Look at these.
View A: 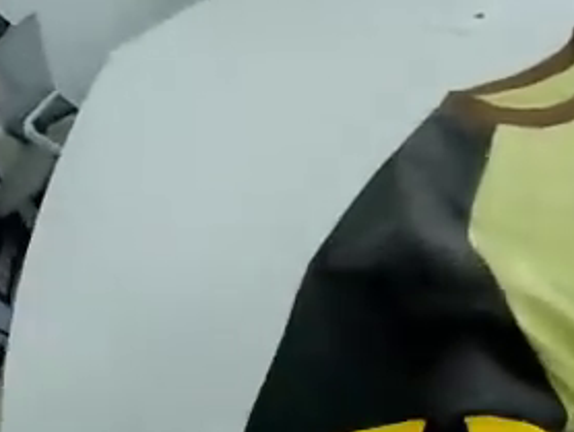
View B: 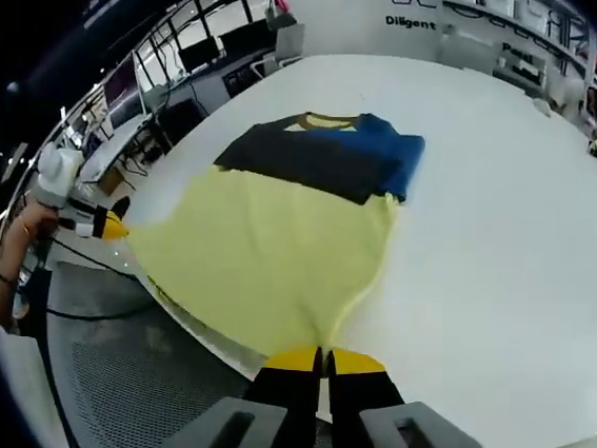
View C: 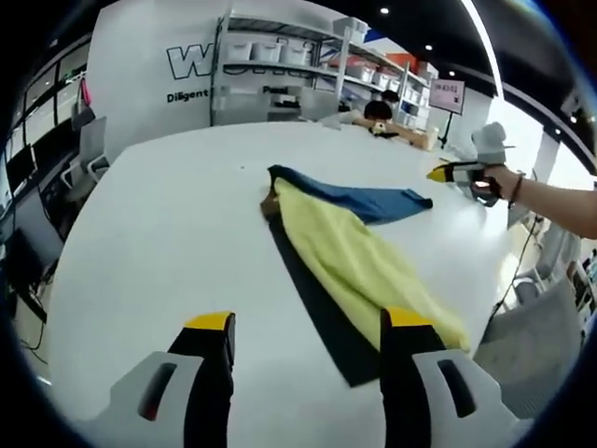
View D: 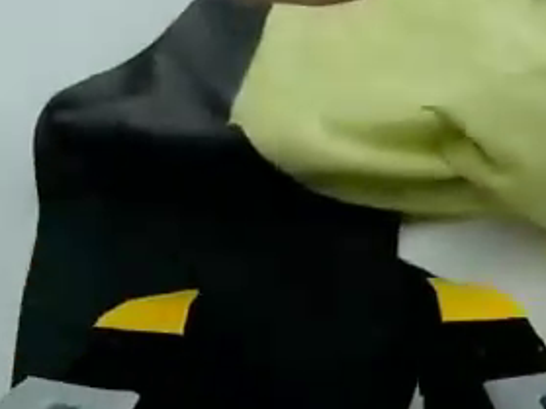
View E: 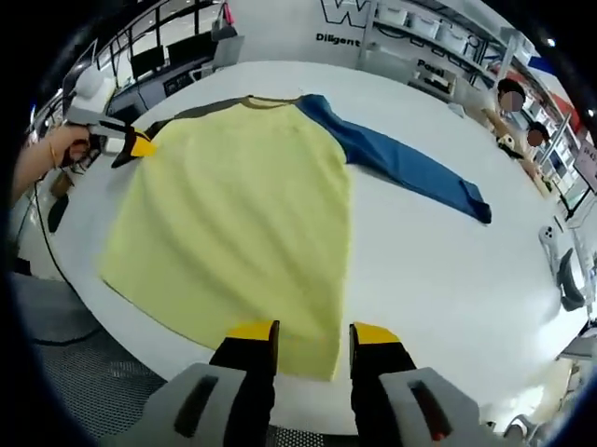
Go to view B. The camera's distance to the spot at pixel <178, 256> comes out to 11.2 inches.
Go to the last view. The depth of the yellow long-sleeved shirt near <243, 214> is 7.1 inches.
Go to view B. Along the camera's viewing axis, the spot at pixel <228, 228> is 11.6 inches out.
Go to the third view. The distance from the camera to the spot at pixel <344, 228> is 12.4 inches.
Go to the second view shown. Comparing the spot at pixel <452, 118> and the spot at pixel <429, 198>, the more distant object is the spot at pixel <452, 118>.
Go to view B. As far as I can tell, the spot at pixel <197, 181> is 15.7 inches from the camera.
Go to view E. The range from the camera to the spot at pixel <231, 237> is 6.5 inches.
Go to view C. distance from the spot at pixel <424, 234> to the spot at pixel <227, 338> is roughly 15.2 inches
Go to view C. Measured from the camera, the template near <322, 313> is 8.0 inches away.
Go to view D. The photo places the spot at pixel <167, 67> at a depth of 6.7 inches.
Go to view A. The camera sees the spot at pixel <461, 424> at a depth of 3.6 inches.
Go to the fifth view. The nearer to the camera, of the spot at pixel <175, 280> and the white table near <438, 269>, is the spot at pixel <175, 280>.
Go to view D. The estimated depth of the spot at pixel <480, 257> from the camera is 5.2 inches.
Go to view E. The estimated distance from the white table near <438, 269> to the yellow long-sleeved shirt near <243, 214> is 8.0 inches.
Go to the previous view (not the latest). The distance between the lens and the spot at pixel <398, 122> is 5.1 inches.
